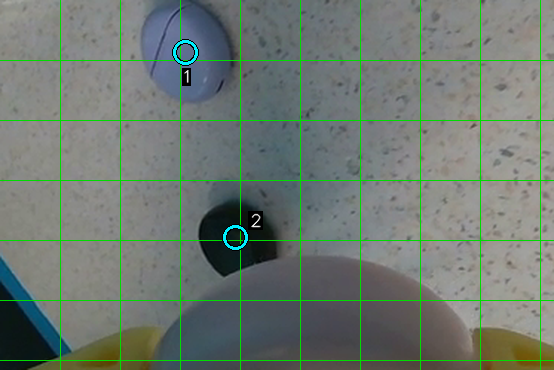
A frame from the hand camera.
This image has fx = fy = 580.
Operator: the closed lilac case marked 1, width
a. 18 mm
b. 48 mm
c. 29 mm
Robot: b
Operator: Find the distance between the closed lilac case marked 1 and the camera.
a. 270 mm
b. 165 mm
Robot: a
